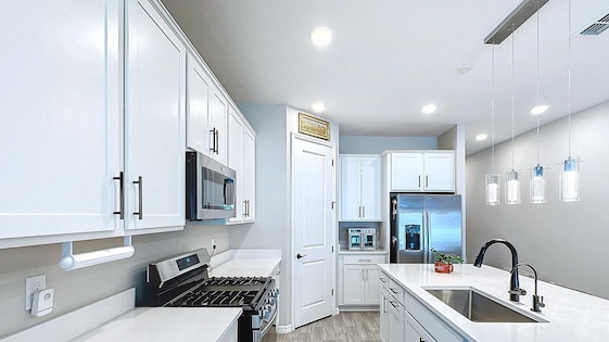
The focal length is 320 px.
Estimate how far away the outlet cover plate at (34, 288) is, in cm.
110.4
